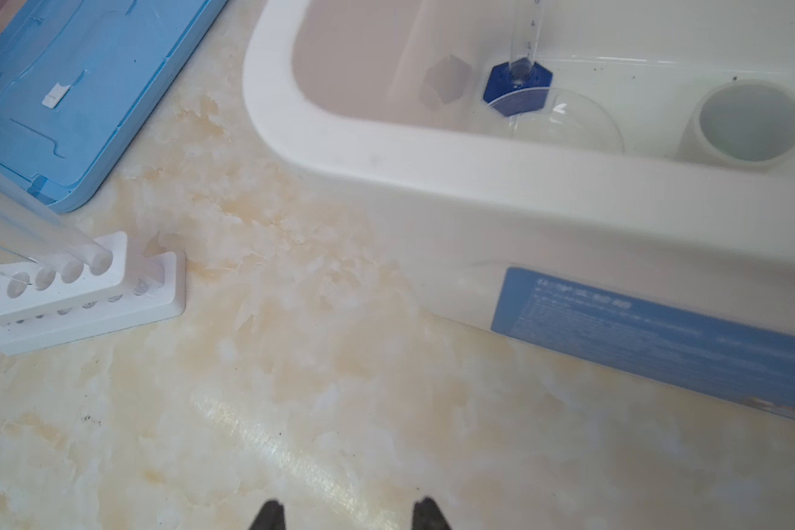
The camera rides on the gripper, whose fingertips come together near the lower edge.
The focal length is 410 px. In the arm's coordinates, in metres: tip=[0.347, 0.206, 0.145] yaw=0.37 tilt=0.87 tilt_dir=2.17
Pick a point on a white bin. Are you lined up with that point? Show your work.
White bin: pixel (395, 149)
Spot straight below the gripper: (405, 487)
Error right in the image ≈ 0.022 m, ignoring height (the point only appears left of the landing spot because of the viewpoint)
Error up in the image ≈ 0.065 m
Image right, in the arm's axes = (cos(yaw), sin(yaw)) = (cos(0.37), sin(0.37)) = (0.932, 0.362)
Image up, in the arm's axes = (-sin(yaw), cos(yaw)) = (-0.362, 0.932)
Move = error right * image right + error up * image up = 0.022 * (0.932, 0.362) + 0.065 * (-0.362, 0.932) = (-0.003, 0.069) m
New position = tip + move = (0.347, 0.206) + (-0.003, 0.069) = (0.344, 0.275) m
Distance to move = sqrt((-0.003)^2 + 0.069^2) = 0.069 m
Lined up (within 0.02 m)? 0.069 >= 0.02, so no
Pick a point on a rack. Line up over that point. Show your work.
Rack: pixel (64, 290)
Spot straight below the gripper: (405, 487)
Error right in the image ≈ -0.202 m
Error up in the image ≈ 0.109 m
Image right, in the arm's axes = (cos(yaw), sin(yaw)) = (cos(0.37), sin(0.37)) = (0.932, 0.362)
Image up, in the arm's axes = (-sin(yaw), cos(yaw)) = (-0.362, 0.932)
Move = error right * image right + error up * image up = -0.202 * (0.932, 0.362) + 0.109 * (-0.362, 0.932) = (-0.228, 0.028) m
New position = tip + move = (0.347, 0.206) + (-0.228, 0.028) = (0.119, 0.234) m
Distance to move = sqrt((-0.228)^2 + 0.028^2) = 0.230 m
Already lined up (within 0.02 m)? 0.230 >= 0.02, so no
